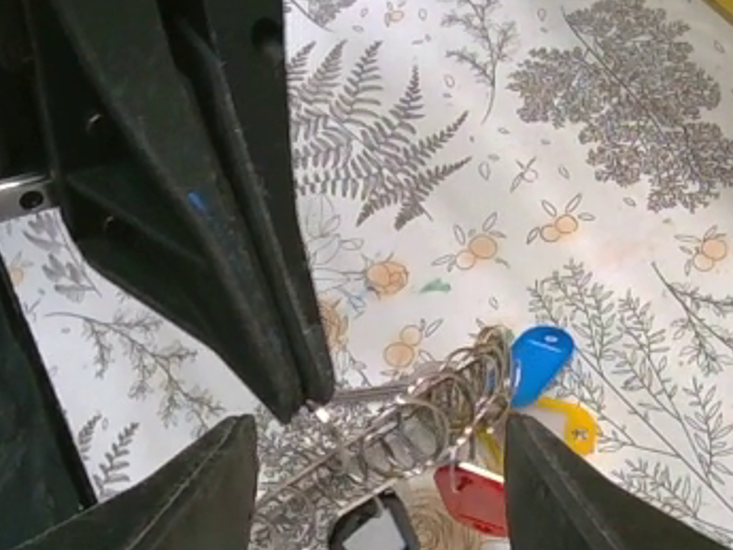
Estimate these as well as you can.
What distance is the spot at pixel x=398, y=3 from the camera at? Give it in metres. Answer in a sentence.
I'd say 0.456 meters.
Which sits closer to the camera, the spot at pixel x=283, y=334 or the spot at pixel x=585, y=345, in this frame? Answer in a sentence.
The spot at pixel x=283, y=334 is closest.
What is the depth value of the spot at pixel x=404, y=342? Give it in metres. Tell me briefly.
About 0.349 meters.
